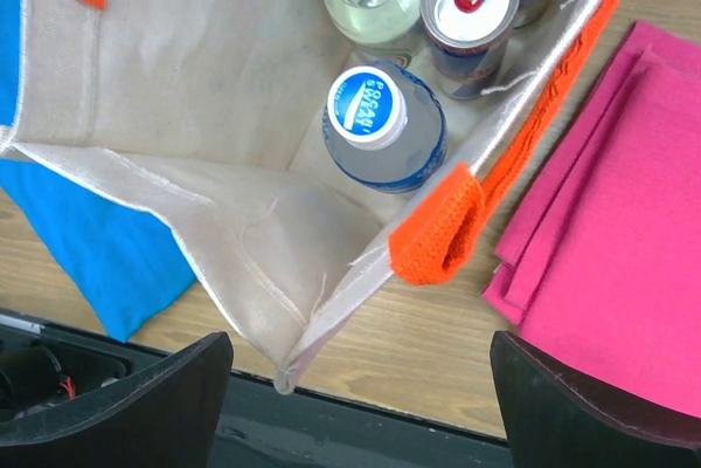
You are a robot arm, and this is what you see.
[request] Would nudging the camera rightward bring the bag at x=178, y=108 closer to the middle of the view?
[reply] No.
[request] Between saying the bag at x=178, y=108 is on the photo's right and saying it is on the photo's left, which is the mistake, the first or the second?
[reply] The first.
